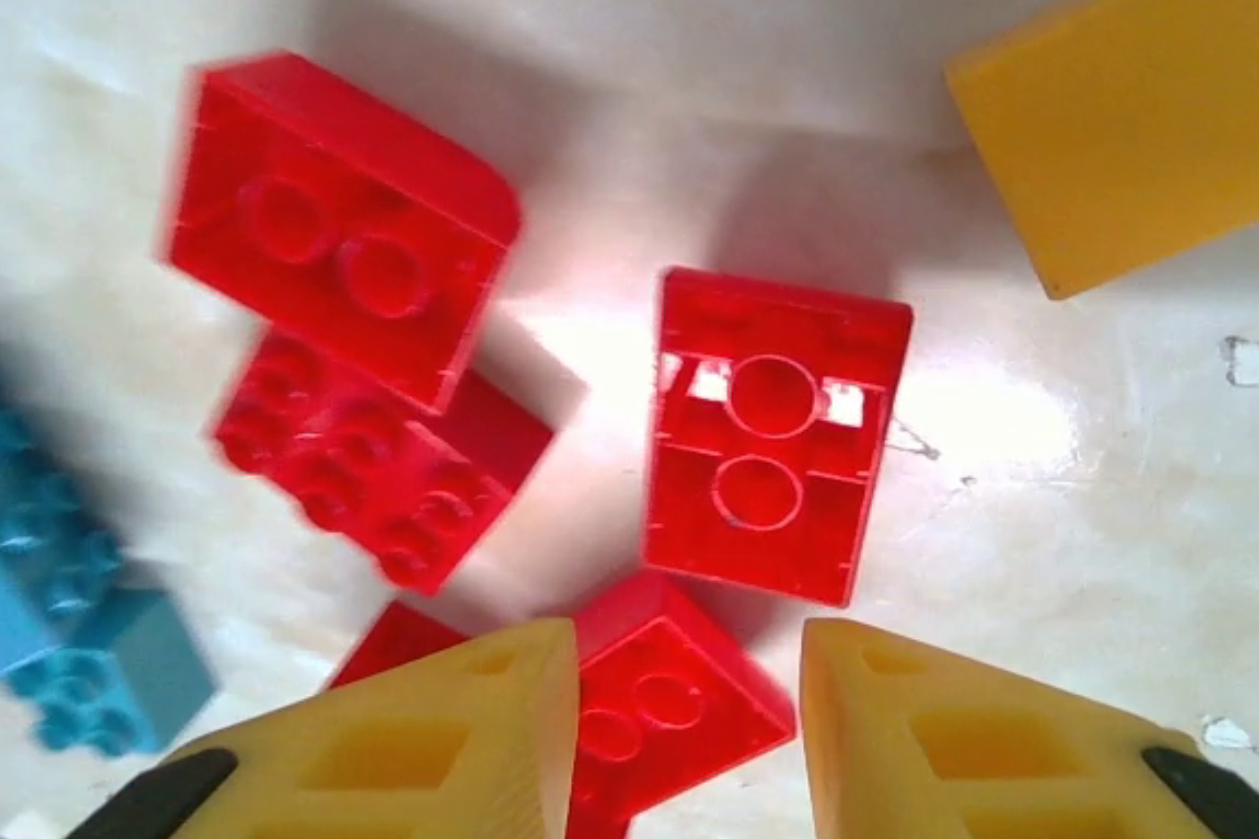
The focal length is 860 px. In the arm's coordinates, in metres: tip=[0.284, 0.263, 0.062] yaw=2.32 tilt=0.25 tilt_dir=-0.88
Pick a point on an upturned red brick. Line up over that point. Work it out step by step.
Upturned red brick: pixel (769, 437)
Going straight down, the gripper lands at: (744, 488)
Error right in the image ≈ 0.003 m
Error up in the image ≈ 0.009 m
Image right, in the arm's axes = (cos(yaw), sin(yaw)) = (cos(2.32), sin(2.32)) = (-0.681, 0.732)
Image up, in the arm's axes = (-sin(yaw), cos(yaw)) = (-0.732, -0.681)
Move = error right · image right + error up · image up = 0.003 · (-0.681, 0.732) + 0.009 · (-0.732, -0.681) = (-0.009, -0.004) m
Goal = tip + move = (0.284, 0.263) + (-0.009, -0.004) = (0.275, 0.259) m
Length of the move = √((-0.009)² + (-0.004)²) = 0.010 m
Already lined up (within 0.02 m)? 0.010 < 0.02, so yes
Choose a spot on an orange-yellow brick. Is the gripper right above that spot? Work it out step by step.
Orange-yellow brick: pixel (1176, 97)
Going straight down, the gripper lands at: (744, 488)
Error right in the image ≈ 0.046 m
Error up in the image ≈ 0.055 m
Image right, in the arm's axes = (cos(yaw), sin(yaw)) = (cos(2.32), sin(2.32)) = (-0.681, 0.732)
Image up, in the arm's axes = (-sin(yaw), cos(yaw)) = (-0.732, -0.681)
Move = error right · image right + error up · image up = 0.046 · (-0.681, 0.732) + 0.055 · (-0.732, -0.681) = (-0.072, -0.004) m
Goal = tip + move = (0.284, 0.263) + (-0.072, -0.004) = (0.212, 0.259) m
Length of the move = √((-0.072)² + (-0.004)²) = 0.072 m
Lined up (within 0.02 m)? 0.072 ≥ 0.02, so no
